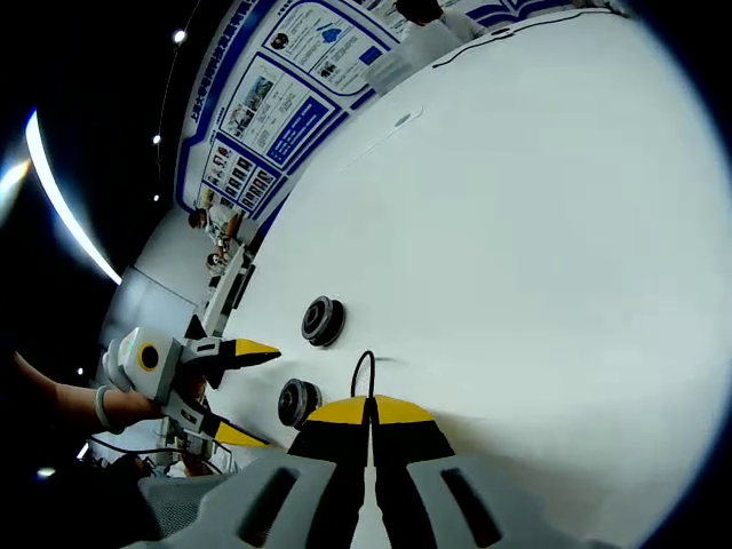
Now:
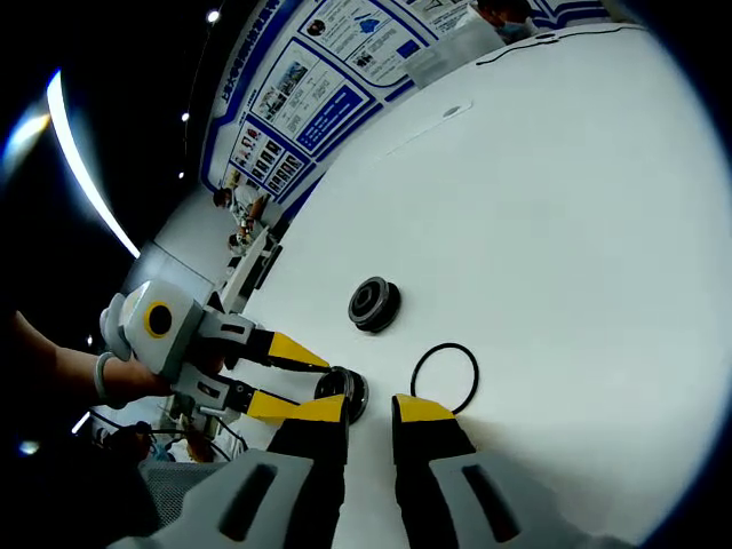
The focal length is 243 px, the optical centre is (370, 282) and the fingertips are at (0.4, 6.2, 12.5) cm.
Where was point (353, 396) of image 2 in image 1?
[306, 405]
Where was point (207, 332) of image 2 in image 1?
[188, 357]
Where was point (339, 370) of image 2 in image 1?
[294, 382]
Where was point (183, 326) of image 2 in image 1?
[167, 360]
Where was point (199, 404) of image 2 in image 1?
[183, 428]
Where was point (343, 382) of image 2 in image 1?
[297, 393]
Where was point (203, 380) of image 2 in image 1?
[184, 407]
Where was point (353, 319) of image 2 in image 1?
[305, 336]
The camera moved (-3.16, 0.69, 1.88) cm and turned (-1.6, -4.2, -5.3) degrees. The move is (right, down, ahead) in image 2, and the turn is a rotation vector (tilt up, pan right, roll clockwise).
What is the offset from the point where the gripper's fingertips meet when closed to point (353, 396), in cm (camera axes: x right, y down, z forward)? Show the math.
Same point in image 1: (306, 405)
Lens distortion: too large to triangulate
Estimated depth ~ 14.7 cm
Right of the camera ~ -1.2 cm
Down from the camera ~ 7.4 cm
Offset = (right, down, depth) - fingertips = (-1.2, 7.4, 14.7) - (0.4, 6.2, 12.5) = (-1.6, 1.2, 2.2) cm
Between the fingers? no
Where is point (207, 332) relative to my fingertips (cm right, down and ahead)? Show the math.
Same point in image 1: (188, 357)
Lens distortion: too large to triangulate
Estimated depth ~ 17.0 cm
Right of the camera ~ -13.9 cm
Down from the camera ~ 4.2 cm
Offset = (right, down, depth) - fingertips = (-13.9, 4.2, 17.0) - (0.4, 6.2, 12.5) = (-14.3, -2.0, 4.5) cm
Between the fingers? no
